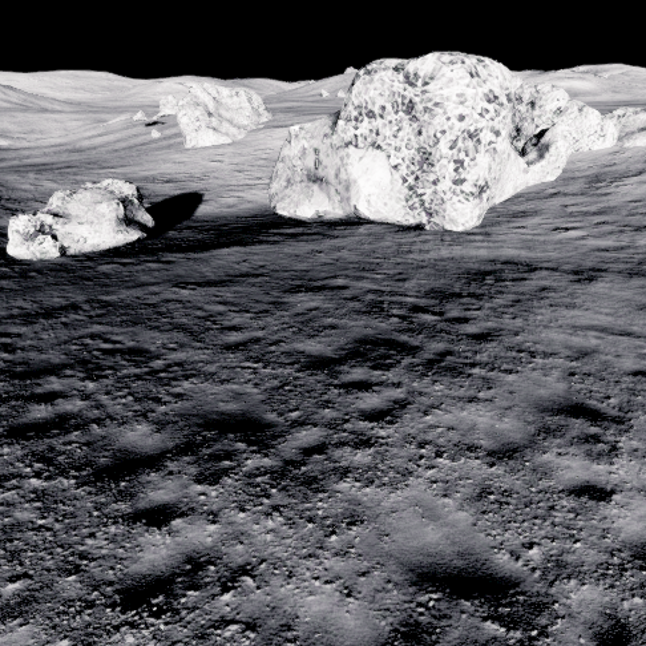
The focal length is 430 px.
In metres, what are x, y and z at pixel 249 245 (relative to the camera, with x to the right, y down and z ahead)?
(-3.32, -3.54, 19.75)

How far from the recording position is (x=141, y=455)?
6.58 meters

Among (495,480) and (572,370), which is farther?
(572,370)

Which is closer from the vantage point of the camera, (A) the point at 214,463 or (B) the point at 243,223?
(A) the point at 214,463

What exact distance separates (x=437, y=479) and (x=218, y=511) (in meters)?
3.02

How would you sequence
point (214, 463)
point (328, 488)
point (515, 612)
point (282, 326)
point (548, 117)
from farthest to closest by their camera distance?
point (548, 117), point (282, 326), point (214, 463), point (328, 488), point (515, 612)

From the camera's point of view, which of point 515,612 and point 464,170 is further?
point 464,170

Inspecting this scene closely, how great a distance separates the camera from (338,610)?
4332mm

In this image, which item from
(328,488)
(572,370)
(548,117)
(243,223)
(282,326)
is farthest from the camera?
(548,117)

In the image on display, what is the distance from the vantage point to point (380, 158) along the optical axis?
1907 centimetres

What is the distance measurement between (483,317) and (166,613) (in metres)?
9.40

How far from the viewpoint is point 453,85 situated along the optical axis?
17.0 metres

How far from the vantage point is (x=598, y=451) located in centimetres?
634

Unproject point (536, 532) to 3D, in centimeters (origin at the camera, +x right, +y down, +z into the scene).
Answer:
(265, 260, 508)

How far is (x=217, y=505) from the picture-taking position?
18.5ft

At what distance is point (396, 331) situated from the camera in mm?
10431

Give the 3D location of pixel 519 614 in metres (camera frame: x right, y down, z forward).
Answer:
(2.02, 3.00, 4.21)

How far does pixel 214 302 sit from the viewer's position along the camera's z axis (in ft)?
41.5

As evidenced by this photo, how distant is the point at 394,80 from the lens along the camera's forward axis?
18162 millimetres

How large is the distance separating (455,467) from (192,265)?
1339 cm

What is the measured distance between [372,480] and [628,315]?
918 cm

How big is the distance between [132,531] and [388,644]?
330 cm

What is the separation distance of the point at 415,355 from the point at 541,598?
17.7ft
